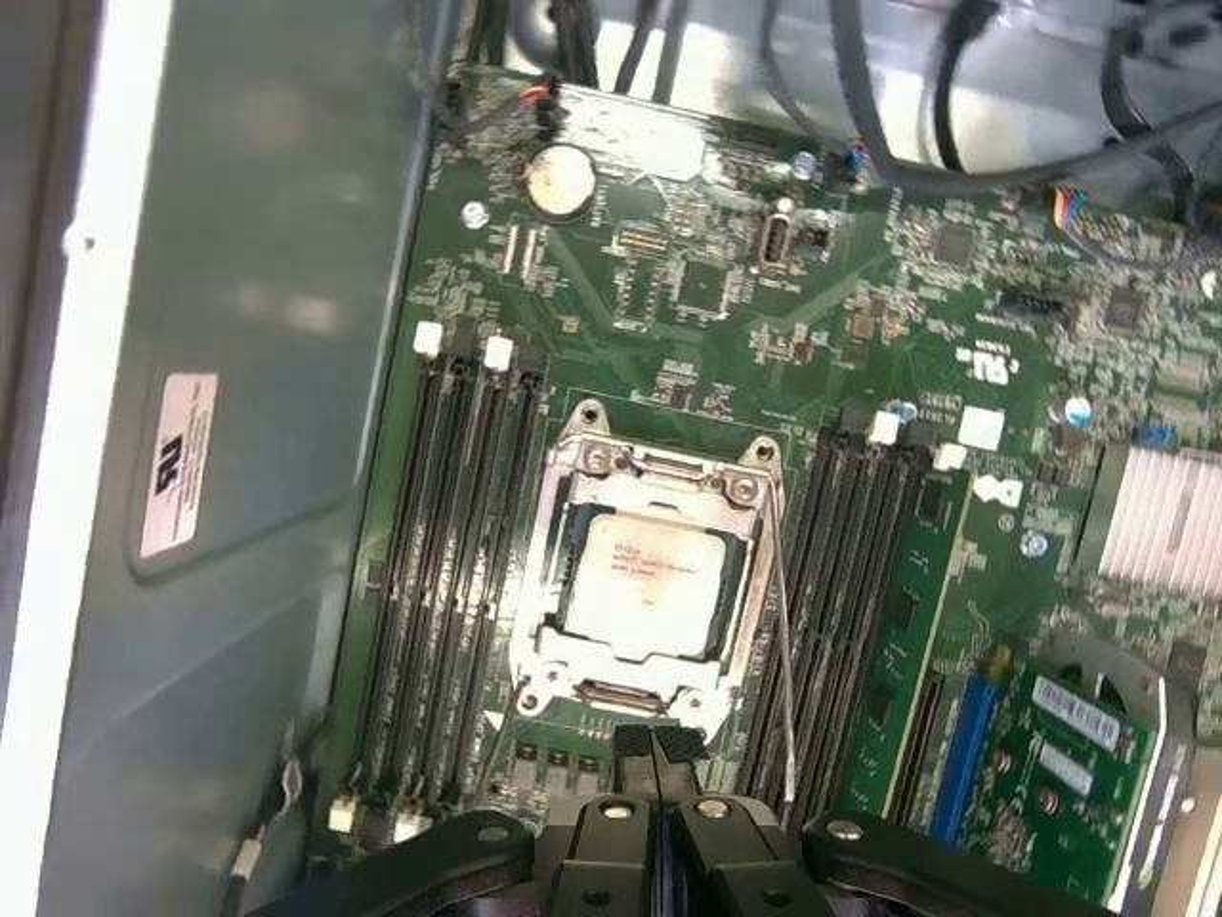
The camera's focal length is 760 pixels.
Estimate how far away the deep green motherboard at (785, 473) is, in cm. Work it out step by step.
Physical size ≈ 23.6 cm
Edge pixels: (373, 473), (1125, 473)
Apparent size = 1125 - 373 = 752 px
Depth = focal length × physical size / apparent size = 760 × 23.6 / 752 = 23.9 cm
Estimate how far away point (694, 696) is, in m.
0.243
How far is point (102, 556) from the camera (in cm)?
10.9
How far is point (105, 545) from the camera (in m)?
0.110
